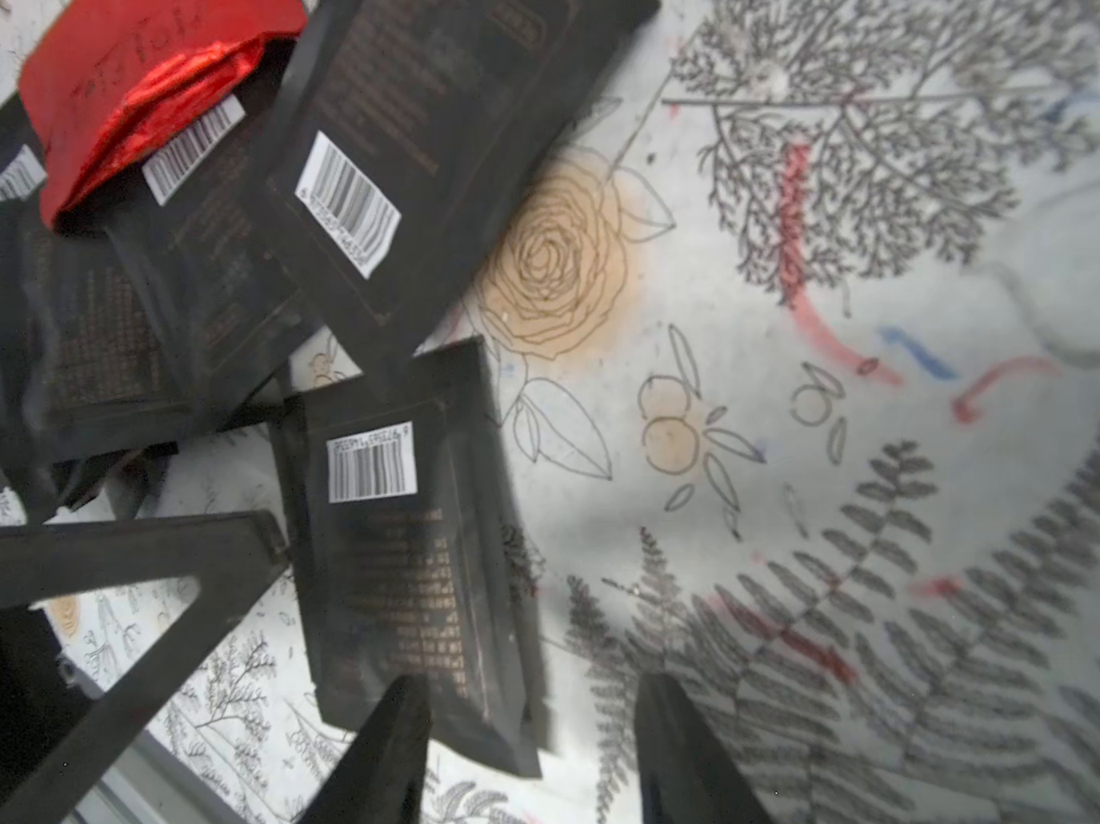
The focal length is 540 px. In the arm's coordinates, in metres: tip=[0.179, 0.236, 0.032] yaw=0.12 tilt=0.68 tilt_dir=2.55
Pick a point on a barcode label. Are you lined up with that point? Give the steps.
Barcode label: at (344, 200)
Spot straight below the gripper: (587, 653)
Offset right in the image ≈ -0.055 m
Offset up in the image ≈ 0.092 m
Image right, in the arm's axes = (cos(yaw), sin(yaw)) = (cos(0.12), sin(0.12)) = (0.993, 0.120)
Image up, in the arm's axes = (-sin(yaw), cos(yaw)) = (-0.120, 0.993)
Move = offset right × image right + offset up × image up = -0.055 × (0.993, 0.120) + 0.092 × (-0.120, 0.993) = (-0.066, 0.085) m
Goal = tip + move = (0.179, 0.236) + (-0.066, 0.085) = (0.113, 0.321) m
Distance to move = √((-0.066)² + 0.085²) = 0.108 m
Lined up (within 0.02 m)? 0.108 ≥ 0.02, so no
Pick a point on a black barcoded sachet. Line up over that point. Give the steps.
Black barcoded sachet: at (472, 20)
Spot straight below the gripper: (587, 653)
Offset right in the image ≈ -0.020 m
Offset up in the image ≈ 0.120 m
Image right, in the arm's axes = (cos(yaw), sin(yaw)) = (cos(0.12), sin(0.12)) = (0.993, 0.120)
Image up, in the arm's axes = (-sin(yaw), cos(yaw)) = (-0.120, 0.993)
Move = offset right × image right + offset up × image up = -0.020 × (0.993, 0.120) + 0.120 × (-0.120, 0.993) = (-0.034, 0.117) m
Goal = tip + move = (0.179, 0.236) + (-0.034, 0.117) = (0.145, 0.353) m
Distance to move = √((-0.034)² + 0.117²) = 0.122 m
Lined up before moving (within 0.02 m)? 0.122 ≥ 0.02, so no
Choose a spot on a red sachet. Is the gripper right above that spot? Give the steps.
Red sachet: at (168, 23)
Spot straight below the gripper: (587, 653)
Offset right in the image ≈ -0.103 m
Offset up in the image ≈ 0.137 m
Image right, in the arm's axes = (cos(yaw), sin(yaw)) = (cos(0.12), sin(0.12)) = (0.993, 0.120)
Image up, in the arm's axes = (-sin(yaw), cos(yaw)) = (-0.120, 0.993)
Move = offset right × image right + offset up × image up = -0.103 × (0.993, 0.120) + 0.137 × (-0.120, 0.993) = (-0.119, 0.124) m
Goal = tip + move = (0.179, 0.236) + (-0.119, 0.124) = (0.060, 0.360) m
Distance to move = √((-0.119)² + 0.124²) = 0.172 m
Lined up (within 0.02 m)? 0.172 ≥ 0.02, so no
